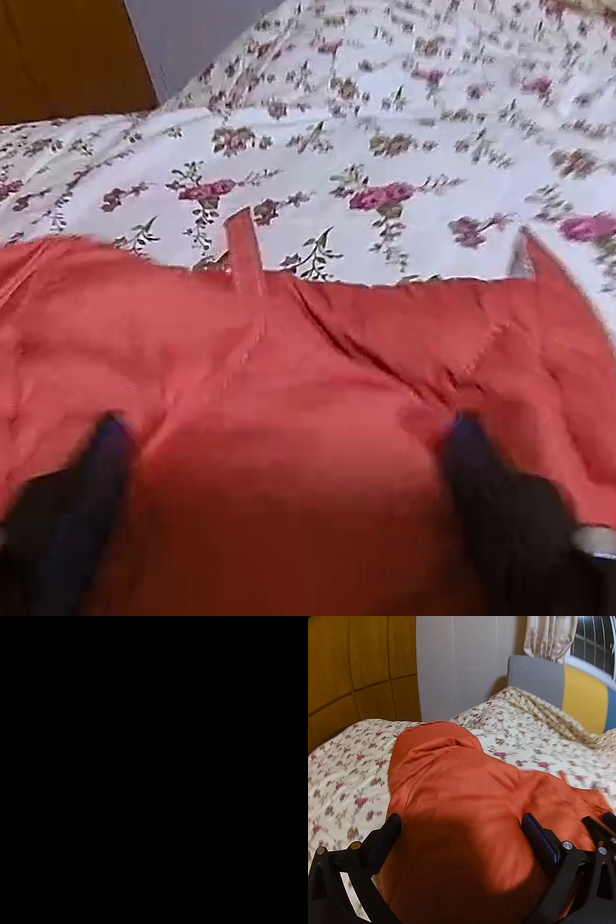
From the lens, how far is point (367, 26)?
1.864ft

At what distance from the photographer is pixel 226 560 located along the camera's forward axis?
0.386ft

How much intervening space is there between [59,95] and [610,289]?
1504 mm

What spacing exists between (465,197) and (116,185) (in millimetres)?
210

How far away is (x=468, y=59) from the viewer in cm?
54.0

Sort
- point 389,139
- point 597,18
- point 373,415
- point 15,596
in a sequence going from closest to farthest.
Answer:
point 15,596, point 373,415, point 389,139, point 597,18

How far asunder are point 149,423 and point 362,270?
0.145m

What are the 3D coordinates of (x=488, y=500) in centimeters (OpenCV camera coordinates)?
(3.0, 3.2, 9.2)

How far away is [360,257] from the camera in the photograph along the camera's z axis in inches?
10.66

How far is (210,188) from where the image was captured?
0.341 meters

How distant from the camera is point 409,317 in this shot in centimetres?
16.7

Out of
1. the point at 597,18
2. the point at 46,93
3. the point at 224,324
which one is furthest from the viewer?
the point at 46,93

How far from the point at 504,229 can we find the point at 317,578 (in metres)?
0.198

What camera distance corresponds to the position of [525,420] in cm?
13.6

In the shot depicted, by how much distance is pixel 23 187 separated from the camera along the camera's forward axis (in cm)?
40.0

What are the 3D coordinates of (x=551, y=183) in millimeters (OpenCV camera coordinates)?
(124, -62, 282)

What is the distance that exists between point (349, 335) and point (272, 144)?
0.230m

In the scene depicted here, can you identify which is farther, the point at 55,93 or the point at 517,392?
the point at 55,93

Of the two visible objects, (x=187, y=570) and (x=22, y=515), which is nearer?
(x=22, y=515)

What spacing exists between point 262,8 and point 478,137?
1272mm

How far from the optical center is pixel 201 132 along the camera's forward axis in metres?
0.373

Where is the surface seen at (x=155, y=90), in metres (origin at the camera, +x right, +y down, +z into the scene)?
(-0.473, -0.673, 1.736)

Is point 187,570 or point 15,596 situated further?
point 187,570
